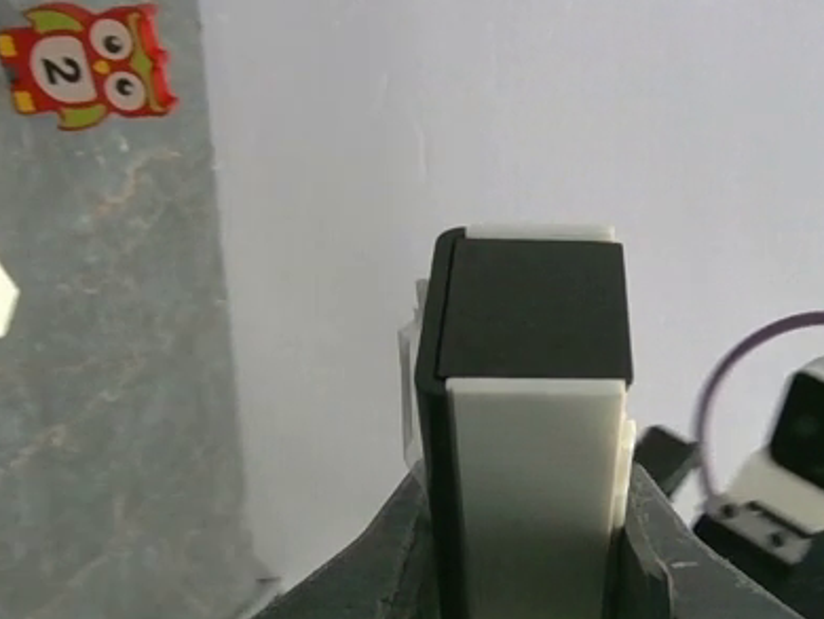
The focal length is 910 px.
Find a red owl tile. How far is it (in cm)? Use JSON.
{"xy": [85, 60], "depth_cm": 41.2}
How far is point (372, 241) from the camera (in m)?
0.80
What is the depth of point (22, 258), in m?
0.41
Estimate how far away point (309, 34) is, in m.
0.79
